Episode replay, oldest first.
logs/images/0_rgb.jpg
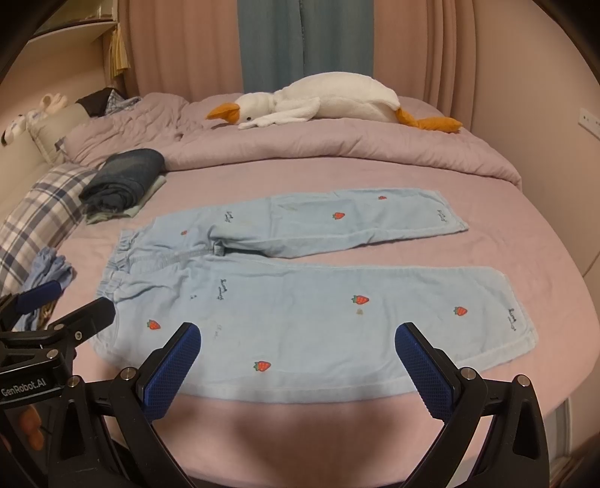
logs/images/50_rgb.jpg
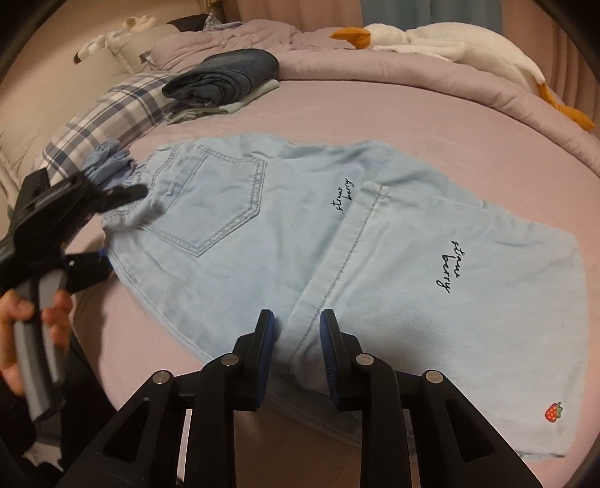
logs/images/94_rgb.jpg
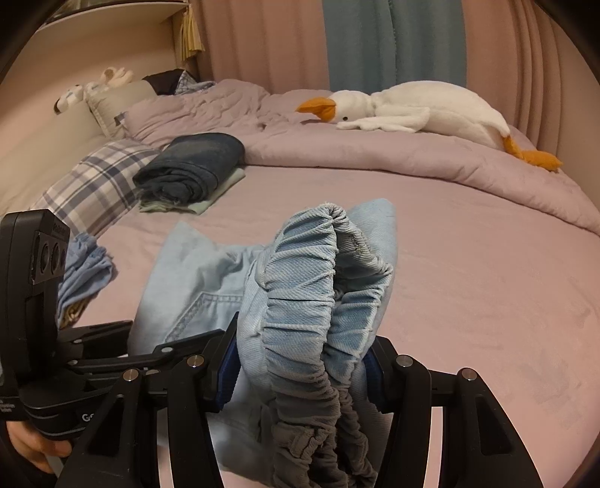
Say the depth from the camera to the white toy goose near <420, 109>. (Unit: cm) about 42.2 centimeters
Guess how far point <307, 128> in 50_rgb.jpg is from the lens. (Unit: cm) about 27.4 centimeters
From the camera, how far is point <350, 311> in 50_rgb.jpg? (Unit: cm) about 11.8 centimeters
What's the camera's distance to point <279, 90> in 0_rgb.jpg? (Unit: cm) about 69.5 centimeters
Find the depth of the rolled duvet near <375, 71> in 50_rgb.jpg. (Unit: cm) about 34.1 centimeters
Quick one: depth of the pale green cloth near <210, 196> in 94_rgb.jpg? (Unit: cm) about 38.9 centimeters
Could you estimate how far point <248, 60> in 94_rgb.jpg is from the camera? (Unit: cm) about 89.2 centimeters
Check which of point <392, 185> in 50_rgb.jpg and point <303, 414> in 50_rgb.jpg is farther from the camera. point <392, 185> in 50_rgb.jpg
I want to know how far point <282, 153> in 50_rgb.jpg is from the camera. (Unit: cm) about 19.3 centimeters
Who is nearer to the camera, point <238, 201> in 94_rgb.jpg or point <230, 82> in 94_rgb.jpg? point <238, 201> in 94_rgb.jpg
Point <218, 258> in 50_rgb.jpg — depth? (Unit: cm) about 15.4 centimeters
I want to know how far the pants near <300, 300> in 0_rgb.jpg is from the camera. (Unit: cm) about 26.9 centimeters
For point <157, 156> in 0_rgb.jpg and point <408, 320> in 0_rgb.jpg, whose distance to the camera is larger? point <157, 156> in 0_rgb.jpg
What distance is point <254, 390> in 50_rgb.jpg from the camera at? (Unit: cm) about 6.6 centimeters
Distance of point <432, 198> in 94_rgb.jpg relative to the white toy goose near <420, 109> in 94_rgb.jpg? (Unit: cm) about 28.4 centimeters
